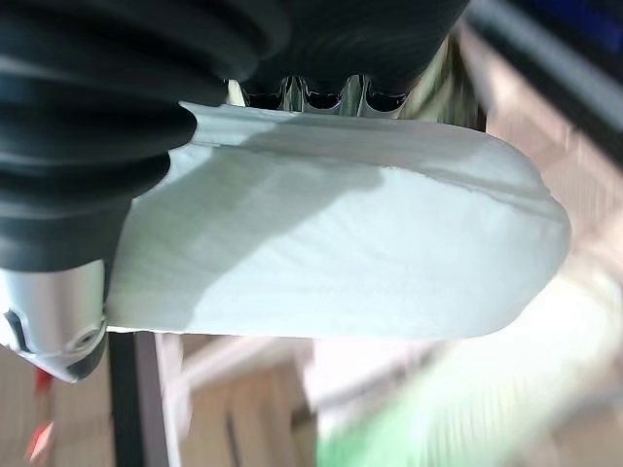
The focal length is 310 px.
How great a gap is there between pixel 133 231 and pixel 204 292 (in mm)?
26

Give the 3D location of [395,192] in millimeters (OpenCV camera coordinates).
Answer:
(29, -17, 90)

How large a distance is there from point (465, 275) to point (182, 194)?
0.089 m

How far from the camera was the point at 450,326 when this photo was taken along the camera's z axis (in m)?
0.104

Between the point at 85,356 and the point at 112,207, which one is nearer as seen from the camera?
the point at 112,207

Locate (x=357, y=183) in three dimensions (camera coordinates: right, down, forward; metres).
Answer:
(0.018, -0.019, 0.089)

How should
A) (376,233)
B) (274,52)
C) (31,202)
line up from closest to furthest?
(31,202) < (274,52) < (376,233)

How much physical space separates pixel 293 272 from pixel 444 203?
0.162ft

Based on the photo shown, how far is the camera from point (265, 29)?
0.058m

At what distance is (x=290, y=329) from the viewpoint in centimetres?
10.2

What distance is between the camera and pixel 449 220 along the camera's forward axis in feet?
0.306

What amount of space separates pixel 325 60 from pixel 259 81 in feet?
0.085

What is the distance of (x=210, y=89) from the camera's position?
6.2cm

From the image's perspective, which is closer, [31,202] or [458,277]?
[31,202]

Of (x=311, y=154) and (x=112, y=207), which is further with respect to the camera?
(x=311, y=154)

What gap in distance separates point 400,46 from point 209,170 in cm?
5.8

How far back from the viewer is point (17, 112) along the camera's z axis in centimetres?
4.1

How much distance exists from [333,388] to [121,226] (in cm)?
39.6

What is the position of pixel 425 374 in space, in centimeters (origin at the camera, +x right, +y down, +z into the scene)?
(13.7, 13.3, 32.5)

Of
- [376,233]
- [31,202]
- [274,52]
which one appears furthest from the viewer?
[376,233]

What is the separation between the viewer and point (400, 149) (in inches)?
3.70

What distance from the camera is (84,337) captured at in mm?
77

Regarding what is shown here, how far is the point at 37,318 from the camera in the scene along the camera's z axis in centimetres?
6.5
